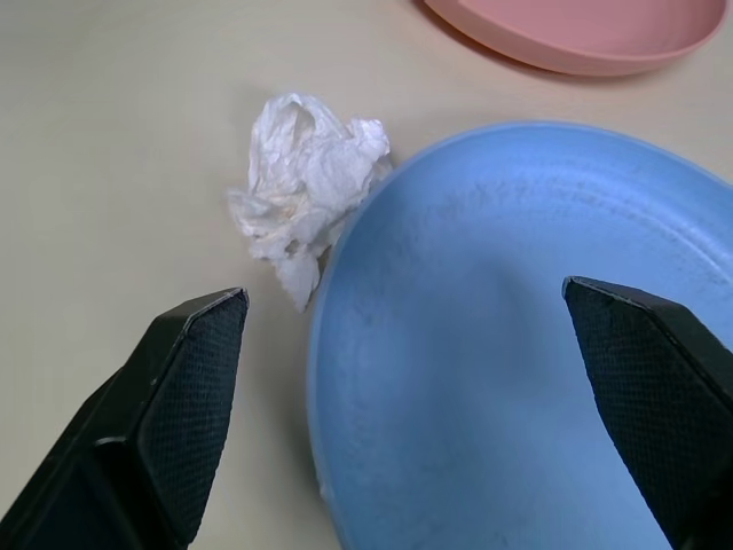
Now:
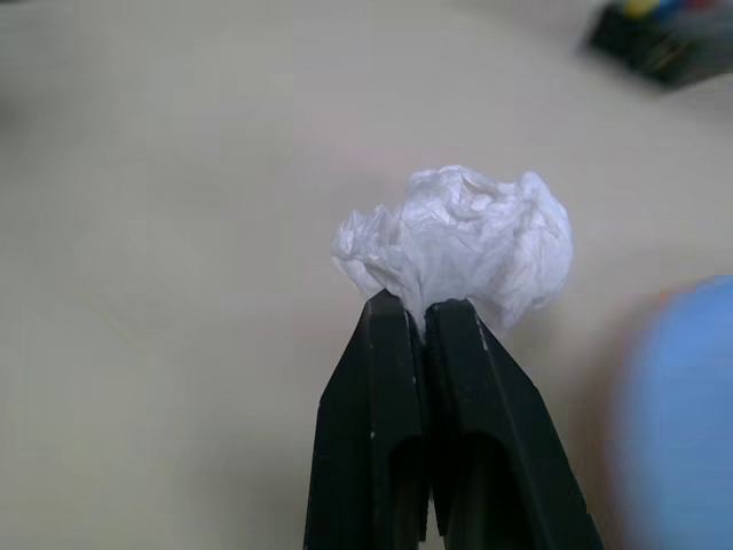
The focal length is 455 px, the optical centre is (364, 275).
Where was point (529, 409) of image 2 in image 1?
on the gripper
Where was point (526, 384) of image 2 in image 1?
on the gripper
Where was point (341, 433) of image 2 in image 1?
on the gripper
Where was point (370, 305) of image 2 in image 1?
on the gripper
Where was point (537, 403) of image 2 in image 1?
on the gripper
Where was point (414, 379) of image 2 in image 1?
on the gripper
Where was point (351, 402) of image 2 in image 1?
on the gripper
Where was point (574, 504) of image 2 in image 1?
on the gripper
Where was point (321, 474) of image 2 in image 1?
on the gripper
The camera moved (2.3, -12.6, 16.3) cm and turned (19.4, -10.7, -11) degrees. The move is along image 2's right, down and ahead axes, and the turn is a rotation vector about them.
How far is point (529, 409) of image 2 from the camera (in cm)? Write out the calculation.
Same point in image 1: it moves with the camera, so can't triangulate
Depth by eye ~ 6.3 cm
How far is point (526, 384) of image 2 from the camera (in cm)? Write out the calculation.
Same point in image 1: it moves with the camera, so can't triangulate
Depth by eye ~ 6.7 cm
